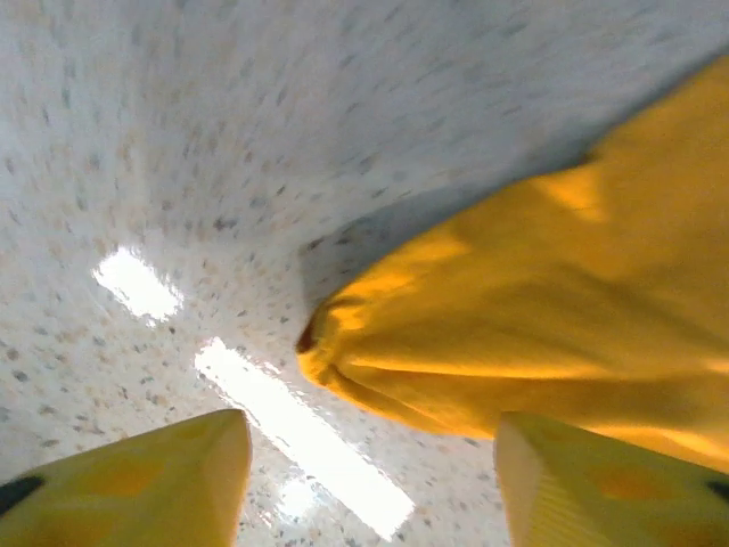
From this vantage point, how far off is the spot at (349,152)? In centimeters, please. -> 12.6 centimeters.
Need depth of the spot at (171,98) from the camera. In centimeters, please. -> 11.8 centimeters.
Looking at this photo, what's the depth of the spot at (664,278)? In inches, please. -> 5.6 inches.
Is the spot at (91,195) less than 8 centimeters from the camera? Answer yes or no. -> No.
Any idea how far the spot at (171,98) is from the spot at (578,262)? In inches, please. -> 5.0 inches.
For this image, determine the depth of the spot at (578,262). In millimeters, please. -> 137 millimeters.
